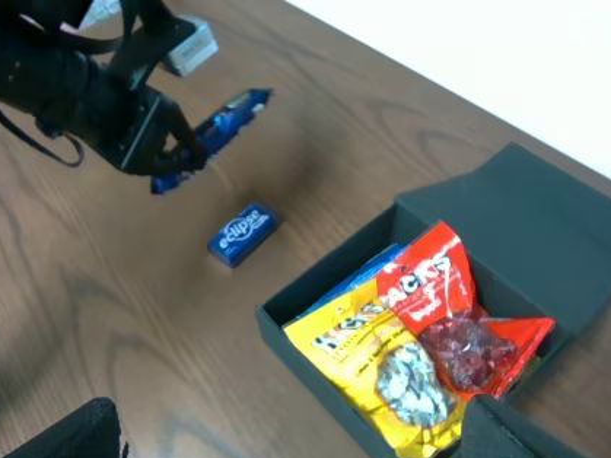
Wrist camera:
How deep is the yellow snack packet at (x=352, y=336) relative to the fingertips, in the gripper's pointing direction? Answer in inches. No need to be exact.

~10 in

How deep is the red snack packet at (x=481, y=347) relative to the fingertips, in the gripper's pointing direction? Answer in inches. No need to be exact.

~10 in

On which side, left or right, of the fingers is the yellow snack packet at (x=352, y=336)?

right

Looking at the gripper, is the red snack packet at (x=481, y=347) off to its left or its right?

right

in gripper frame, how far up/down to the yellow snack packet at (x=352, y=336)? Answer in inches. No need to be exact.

down: 6 in

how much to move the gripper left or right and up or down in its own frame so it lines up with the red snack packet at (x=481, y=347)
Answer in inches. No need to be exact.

right: 7 in; down: 7 in

